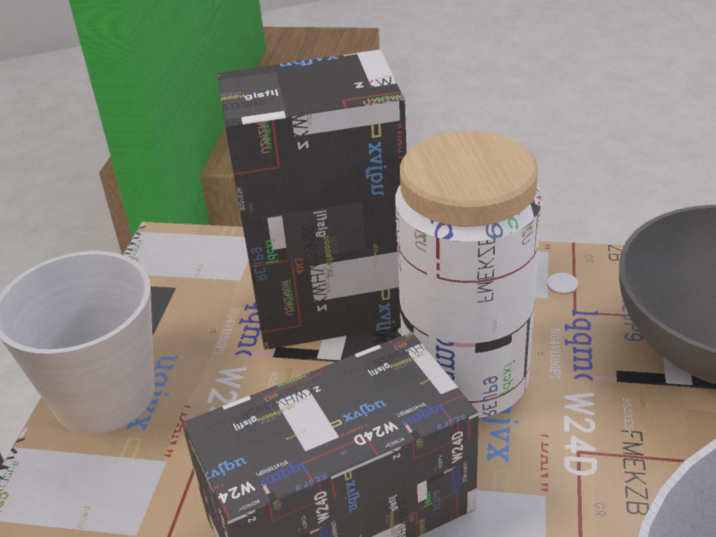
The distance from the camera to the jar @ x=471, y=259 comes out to 17.7 in.
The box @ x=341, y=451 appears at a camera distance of 16.5 in.
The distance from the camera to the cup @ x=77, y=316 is 22.1 in.
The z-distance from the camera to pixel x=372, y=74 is 20.3 in.
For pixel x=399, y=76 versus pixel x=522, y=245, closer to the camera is pixel x=522, y=245.
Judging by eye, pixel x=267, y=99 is 19.7 in from the camera.
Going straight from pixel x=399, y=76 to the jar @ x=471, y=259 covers 80.9 in.
